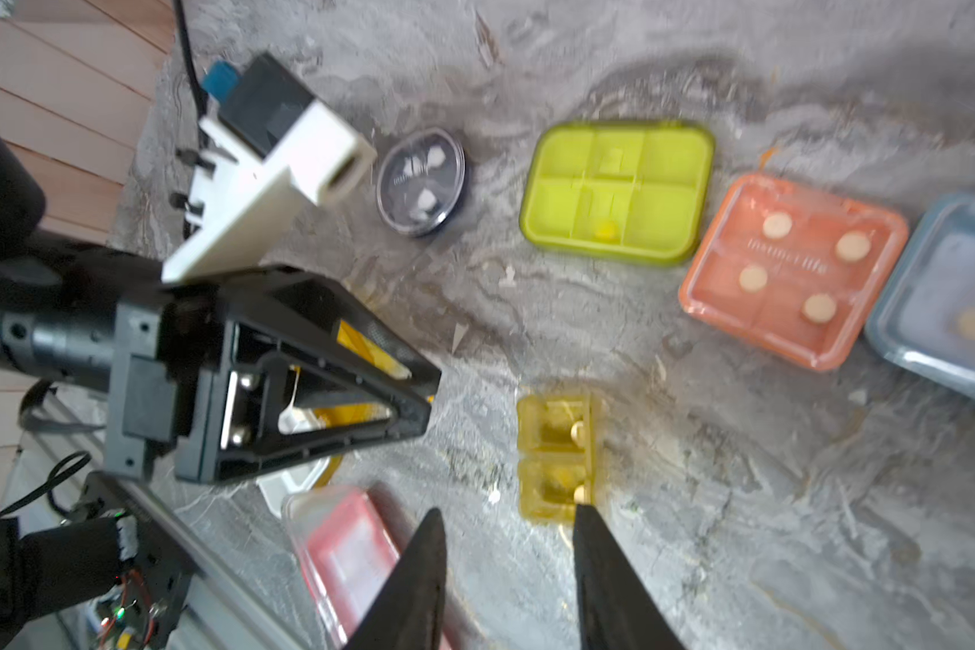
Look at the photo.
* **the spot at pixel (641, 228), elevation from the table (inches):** 0.8
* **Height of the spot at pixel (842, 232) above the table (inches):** 0.7
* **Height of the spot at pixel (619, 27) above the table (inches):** 0.0
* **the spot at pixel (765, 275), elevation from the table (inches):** 0.7
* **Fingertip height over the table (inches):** 4.8
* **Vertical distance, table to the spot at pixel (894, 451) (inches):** 0.0
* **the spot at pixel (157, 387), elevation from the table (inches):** 5.8
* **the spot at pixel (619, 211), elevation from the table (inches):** 0.8
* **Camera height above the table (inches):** 8.6
